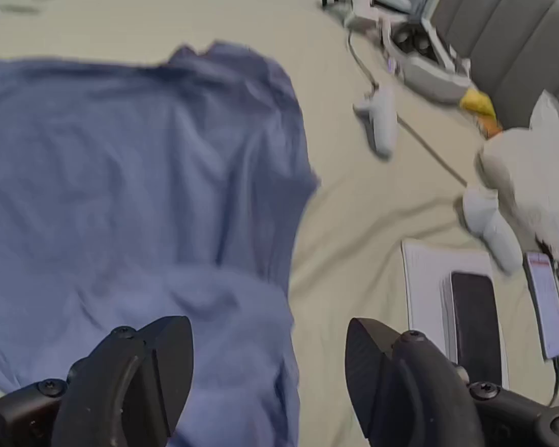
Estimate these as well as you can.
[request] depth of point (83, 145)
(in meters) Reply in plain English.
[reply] The estimated depth of point (83, 145) from the camera is 0.272 m.
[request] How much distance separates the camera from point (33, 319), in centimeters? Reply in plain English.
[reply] The estimated depth of point (33, 319) from the camera is 17.8 cm.
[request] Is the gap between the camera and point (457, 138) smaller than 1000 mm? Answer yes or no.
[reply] yes
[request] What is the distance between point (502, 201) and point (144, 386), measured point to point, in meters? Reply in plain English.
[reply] Measured in 3D, the distance from point (502, 201) to point (144, 386) is 0.518 m.
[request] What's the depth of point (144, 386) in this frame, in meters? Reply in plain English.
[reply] Along the camera's viewing axis, point (144, 386) is 0.070 m out.
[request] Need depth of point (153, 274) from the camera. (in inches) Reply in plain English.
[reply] Seen from the camera, point (153, 274) lies at a depth of 8.8 in.
